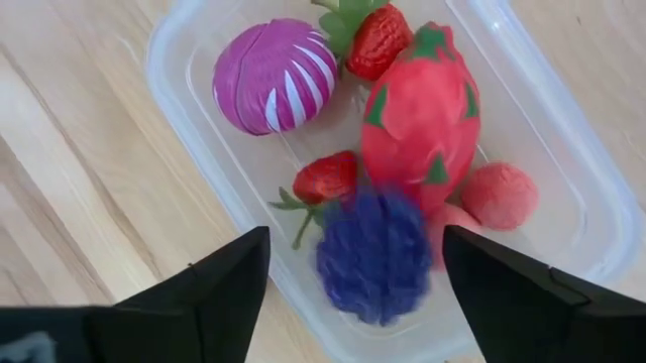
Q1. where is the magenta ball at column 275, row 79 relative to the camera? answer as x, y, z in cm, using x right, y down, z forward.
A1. (-1.9, -4.1, 12.6)

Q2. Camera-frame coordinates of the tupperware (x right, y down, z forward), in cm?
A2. (12.2, 2.4, 15.3)

